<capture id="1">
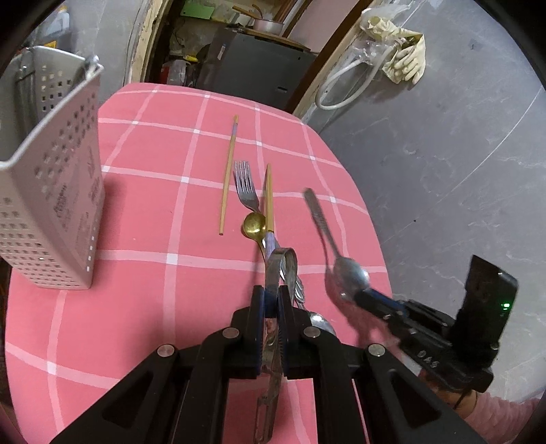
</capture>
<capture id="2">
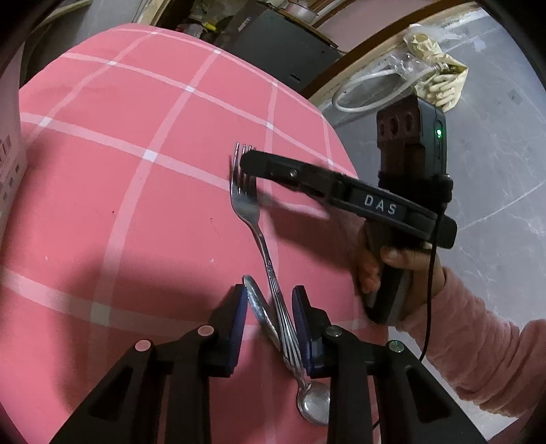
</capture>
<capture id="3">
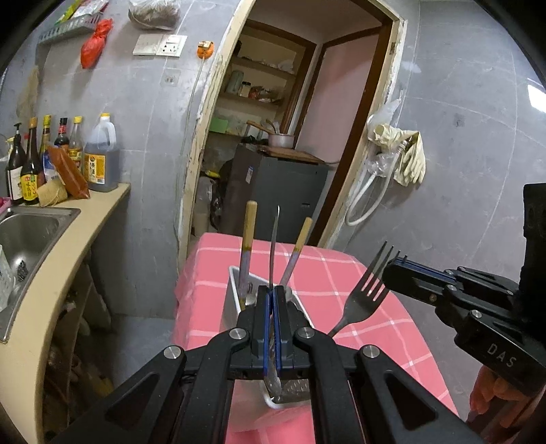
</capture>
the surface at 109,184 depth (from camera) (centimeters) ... 50.6
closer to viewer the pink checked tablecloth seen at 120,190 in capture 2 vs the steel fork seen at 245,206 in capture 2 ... pink checked tablecloth
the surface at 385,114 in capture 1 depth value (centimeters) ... 58.7
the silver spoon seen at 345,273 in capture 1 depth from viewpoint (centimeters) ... 19.8
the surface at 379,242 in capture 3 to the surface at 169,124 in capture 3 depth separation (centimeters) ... 34.8
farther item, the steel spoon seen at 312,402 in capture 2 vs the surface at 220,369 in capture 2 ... steel spoon seen at 312,402 in capture 2
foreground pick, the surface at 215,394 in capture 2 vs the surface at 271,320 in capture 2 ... surface at 215,394 in capture 2
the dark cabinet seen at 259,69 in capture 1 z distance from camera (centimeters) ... 84.5
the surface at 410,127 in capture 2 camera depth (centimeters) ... 11.5
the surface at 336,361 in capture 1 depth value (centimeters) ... 6.1
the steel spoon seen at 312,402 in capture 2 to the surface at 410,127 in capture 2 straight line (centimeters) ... 21.6
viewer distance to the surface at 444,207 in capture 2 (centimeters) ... 11.4
